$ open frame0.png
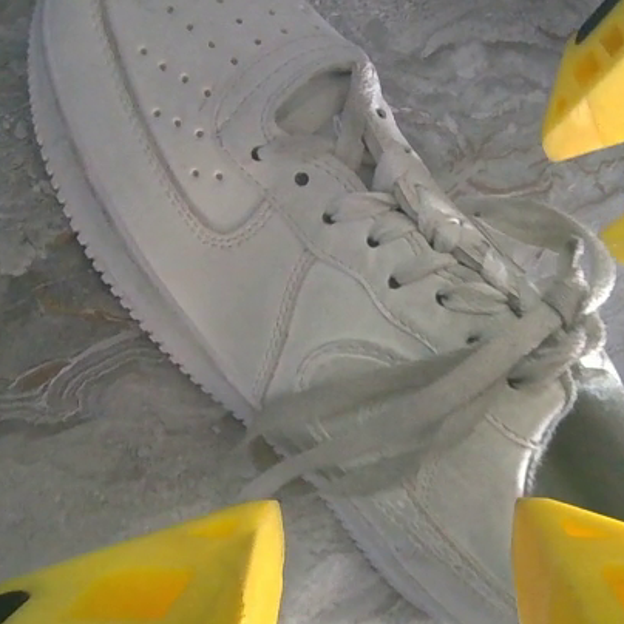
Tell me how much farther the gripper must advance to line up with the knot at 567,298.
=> roughly 6 cm
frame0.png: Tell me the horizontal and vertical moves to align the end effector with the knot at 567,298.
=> right by 4 cm, up by 1 cm
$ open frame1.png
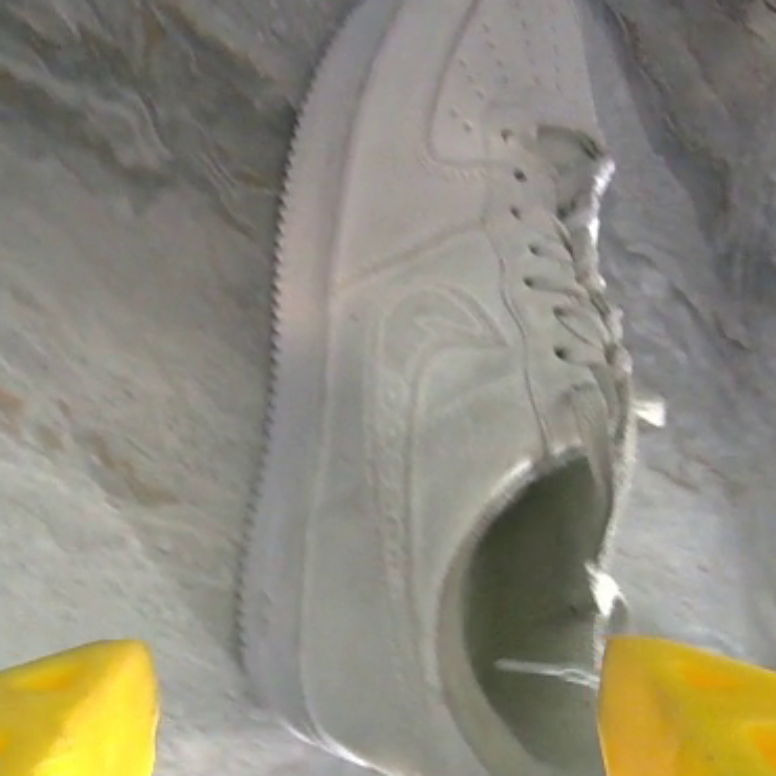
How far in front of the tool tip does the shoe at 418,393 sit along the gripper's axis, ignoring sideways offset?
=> roughly 13 cm
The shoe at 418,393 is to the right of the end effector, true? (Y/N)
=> Y
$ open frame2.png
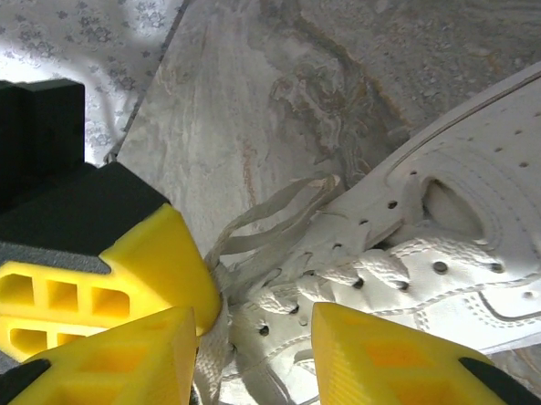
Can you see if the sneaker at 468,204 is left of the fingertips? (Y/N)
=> N
